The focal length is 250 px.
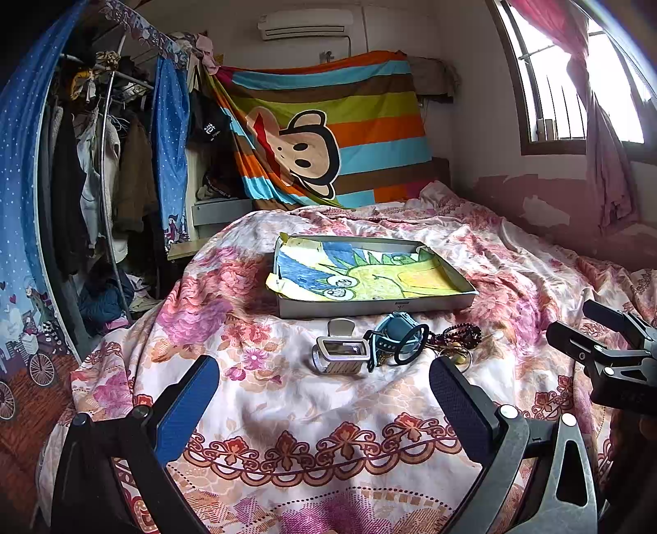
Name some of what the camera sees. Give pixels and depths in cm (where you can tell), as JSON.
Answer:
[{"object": "barred window", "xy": [570, 91]}, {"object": "striped monkey blanket", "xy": [325, 144], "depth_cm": 158.9}, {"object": "shallow grey tray", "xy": [466, 302], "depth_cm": 40.3}, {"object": "light blue watch", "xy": [396, 327], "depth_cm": 32.6}, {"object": "clothes rack", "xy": [102, 165]}]

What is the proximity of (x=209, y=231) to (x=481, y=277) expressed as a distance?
1.480m

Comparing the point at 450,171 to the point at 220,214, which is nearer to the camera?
the point at 220,214

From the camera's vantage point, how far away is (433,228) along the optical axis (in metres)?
1.123

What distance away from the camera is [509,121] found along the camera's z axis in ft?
3.295

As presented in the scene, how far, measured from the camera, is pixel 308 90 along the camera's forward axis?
1395 mm

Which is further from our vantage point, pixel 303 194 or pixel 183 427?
pixel 303 194

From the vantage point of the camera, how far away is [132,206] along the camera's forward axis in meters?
0.761

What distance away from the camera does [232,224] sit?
0.885 m

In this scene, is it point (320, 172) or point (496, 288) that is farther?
point (320, 172)

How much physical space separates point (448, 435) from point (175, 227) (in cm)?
127.5

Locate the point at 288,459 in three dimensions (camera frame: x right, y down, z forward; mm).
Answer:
(-28, 134, 160)

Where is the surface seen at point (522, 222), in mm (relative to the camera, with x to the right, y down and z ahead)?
(1150, -372, 1107)

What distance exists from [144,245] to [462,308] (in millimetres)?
1387

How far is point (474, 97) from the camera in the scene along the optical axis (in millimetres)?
1267

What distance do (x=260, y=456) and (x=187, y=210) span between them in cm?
152.4

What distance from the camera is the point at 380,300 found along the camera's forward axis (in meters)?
0.362

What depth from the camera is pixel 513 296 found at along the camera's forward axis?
391 mm
